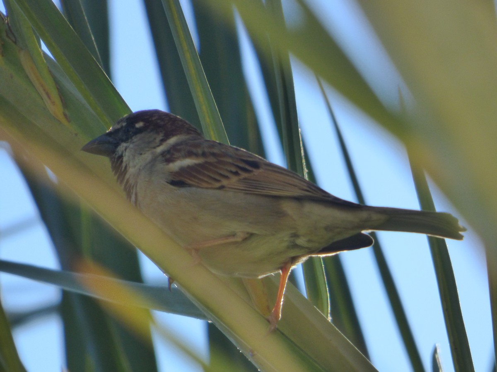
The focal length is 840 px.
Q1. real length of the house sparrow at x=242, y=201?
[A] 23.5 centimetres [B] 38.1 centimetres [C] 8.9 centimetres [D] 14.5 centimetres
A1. [D] 14.5 centimetres

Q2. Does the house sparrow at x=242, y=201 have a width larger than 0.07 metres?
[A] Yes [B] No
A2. [B] No

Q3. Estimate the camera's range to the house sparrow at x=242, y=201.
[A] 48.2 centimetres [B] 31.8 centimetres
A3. [B] 31.8 centimetres

